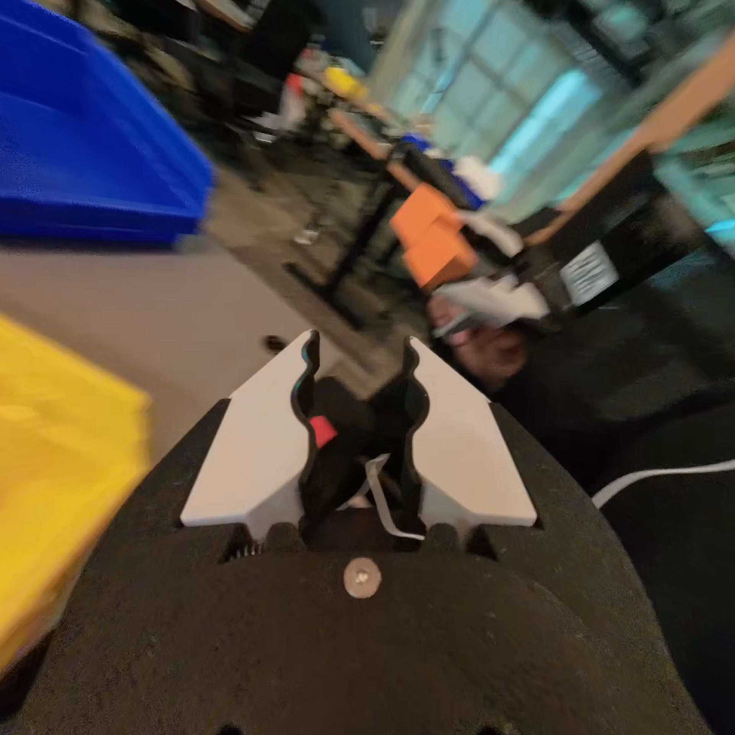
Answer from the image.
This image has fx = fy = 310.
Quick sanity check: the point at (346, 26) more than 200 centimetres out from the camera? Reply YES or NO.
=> YES
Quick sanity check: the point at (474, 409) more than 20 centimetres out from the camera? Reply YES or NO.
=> NO
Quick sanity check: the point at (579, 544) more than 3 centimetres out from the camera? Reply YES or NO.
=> YES
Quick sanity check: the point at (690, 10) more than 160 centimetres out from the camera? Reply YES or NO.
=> YES
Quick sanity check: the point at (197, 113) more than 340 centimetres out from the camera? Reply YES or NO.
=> NO
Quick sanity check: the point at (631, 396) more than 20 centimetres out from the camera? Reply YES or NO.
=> YES
